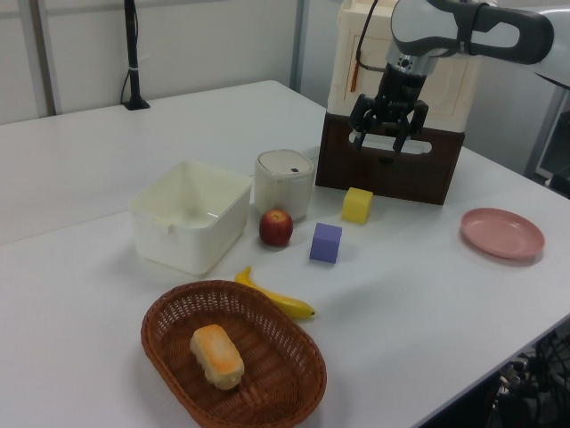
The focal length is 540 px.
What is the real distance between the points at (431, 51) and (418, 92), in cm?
17.0
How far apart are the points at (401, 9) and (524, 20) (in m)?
0.186
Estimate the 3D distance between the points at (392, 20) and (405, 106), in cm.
22.5
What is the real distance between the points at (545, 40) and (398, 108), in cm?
36.7
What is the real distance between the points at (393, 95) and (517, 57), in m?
0.303
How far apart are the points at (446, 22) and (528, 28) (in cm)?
11.6
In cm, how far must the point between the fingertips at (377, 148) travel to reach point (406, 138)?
5.9
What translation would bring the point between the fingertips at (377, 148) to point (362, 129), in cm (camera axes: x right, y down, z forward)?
-3.5, -2.8, -5.4
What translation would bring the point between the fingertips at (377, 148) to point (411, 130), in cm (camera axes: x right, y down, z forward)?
6.2, -3.2, -1.7
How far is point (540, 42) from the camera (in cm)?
64.8
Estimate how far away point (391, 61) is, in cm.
93.7
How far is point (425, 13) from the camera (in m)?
0.757
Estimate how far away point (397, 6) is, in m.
0.792
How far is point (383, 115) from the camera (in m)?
0.990
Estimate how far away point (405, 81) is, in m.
0.942
